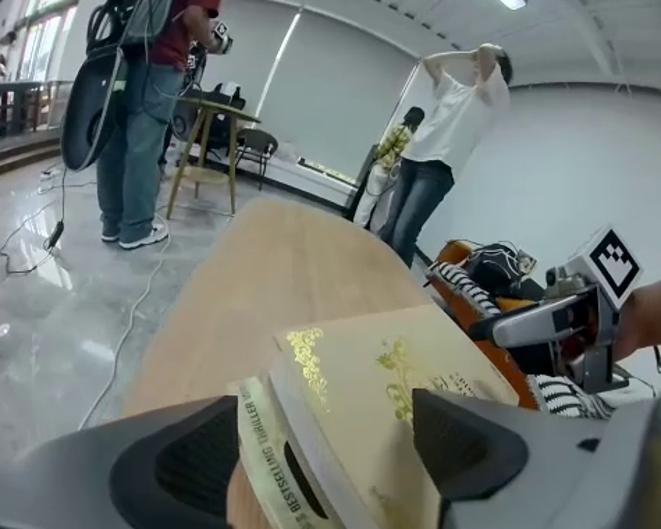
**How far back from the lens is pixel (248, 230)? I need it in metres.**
0.418 metres

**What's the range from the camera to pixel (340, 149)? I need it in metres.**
2.923 metres

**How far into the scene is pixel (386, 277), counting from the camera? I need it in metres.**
0.513 metres

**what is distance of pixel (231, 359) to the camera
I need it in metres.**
0.176 metres

